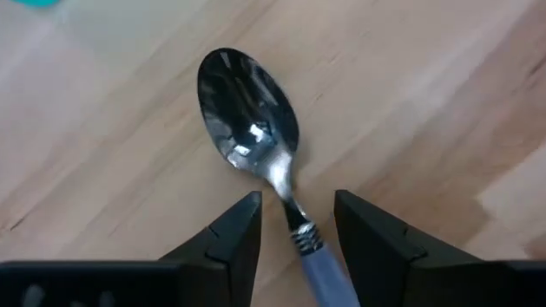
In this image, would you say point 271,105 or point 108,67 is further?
point 108,67

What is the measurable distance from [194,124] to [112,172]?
4.4 centimetres

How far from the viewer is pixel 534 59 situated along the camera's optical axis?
0.104 meters

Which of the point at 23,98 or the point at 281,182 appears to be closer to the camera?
the point at 281,182

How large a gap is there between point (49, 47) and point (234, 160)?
107mm

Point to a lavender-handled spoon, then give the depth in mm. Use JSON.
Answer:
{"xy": [256, 145], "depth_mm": 111}

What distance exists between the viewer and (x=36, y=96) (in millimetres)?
134

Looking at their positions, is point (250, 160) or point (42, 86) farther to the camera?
point (42, 86)

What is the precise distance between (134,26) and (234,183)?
3.35 inches

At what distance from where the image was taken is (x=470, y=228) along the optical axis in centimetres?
10.5

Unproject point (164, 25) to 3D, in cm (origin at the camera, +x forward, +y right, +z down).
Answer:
(12.6, -4.8, -5.7)

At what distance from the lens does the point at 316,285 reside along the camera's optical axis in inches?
4.21

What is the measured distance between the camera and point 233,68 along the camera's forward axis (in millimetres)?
108

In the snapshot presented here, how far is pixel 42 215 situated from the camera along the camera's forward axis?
13.2 cm

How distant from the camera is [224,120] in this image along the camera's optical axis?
11.2 cm

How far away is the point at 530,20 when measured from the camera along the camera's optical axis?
104mm

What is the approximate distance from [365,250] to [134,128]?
107 mm

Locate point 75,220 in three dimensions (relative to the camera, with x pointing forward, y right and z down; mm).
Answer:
(129, -91, 31)
